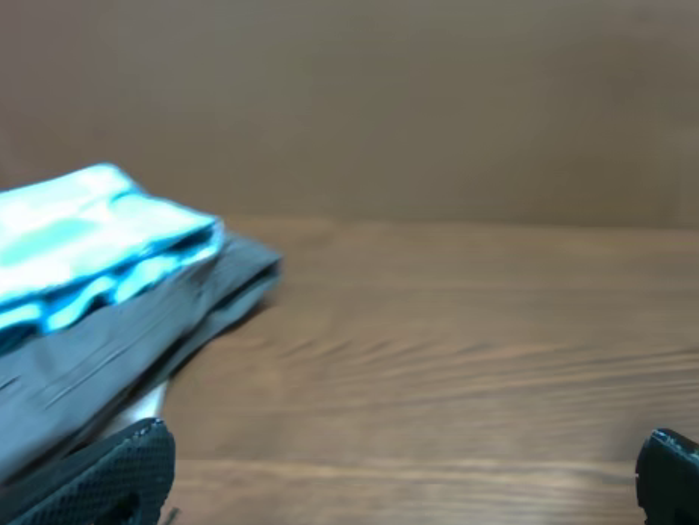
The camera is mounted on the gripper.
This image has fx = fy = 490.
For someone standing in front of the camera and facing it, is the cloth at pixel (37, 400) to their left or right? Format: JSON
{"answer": "right"}
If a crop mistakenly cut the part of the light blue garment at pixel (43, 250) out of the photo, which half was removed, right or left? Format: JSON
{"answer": "left"}
